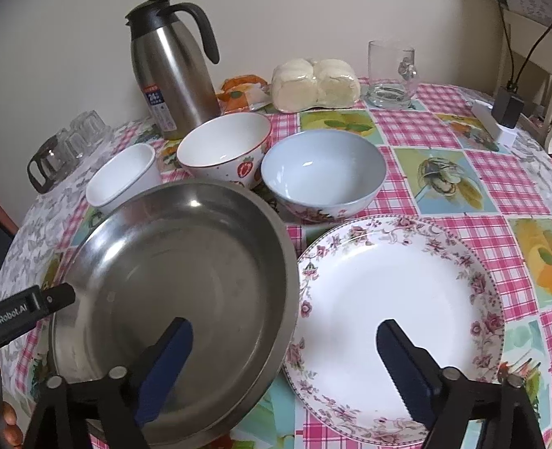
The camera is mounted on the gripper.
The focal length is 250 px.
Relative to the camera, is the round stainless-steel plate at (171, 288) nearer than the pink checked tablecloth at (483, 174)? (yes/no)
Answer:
yes
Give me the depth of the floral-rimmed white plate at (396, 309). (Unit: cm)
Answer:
About 17.3 centimetres.
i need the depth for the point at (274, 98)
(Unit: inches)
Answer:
The camera is 14.8 inches from the point at (274, 98).
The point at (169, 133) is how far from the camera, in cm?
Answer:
The point at (169, 133) sits about 41.5 centimetres away.
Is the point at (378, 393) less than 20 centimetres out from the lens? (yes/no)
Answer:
yes
